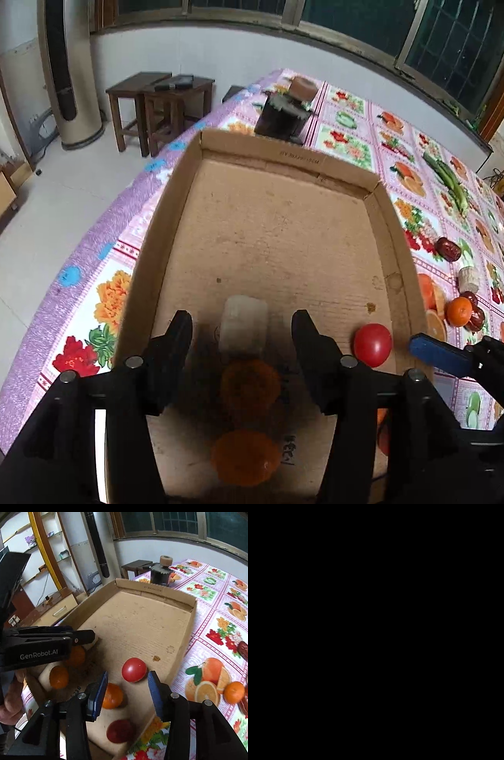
What distance separates the spot at pixel 298,394 from the camera? (in millimetres) Digits only.
134

What distance separates the pale block at pixel 244,324 from the camera? (in millimetres) Digits only.
128

What distance separates the spot at pixel 160,71 from the camera? (in millimetres) Digits only.
1155

What distance separates the spot at pixel 220,164 from the camera? (in millimetres) Digits only.
233

What distance separates the spot at pixel 160,268 from the camera? (in millimetres) Digits only.
153

What distance separates the spot at pixel 56,269 from the camera? (in millimetres) Digits only.
853

Which is closer to the camera if you compare the spot at pixel 216,175 and the spot at pixel 286,87?
spot at pixel 216,175

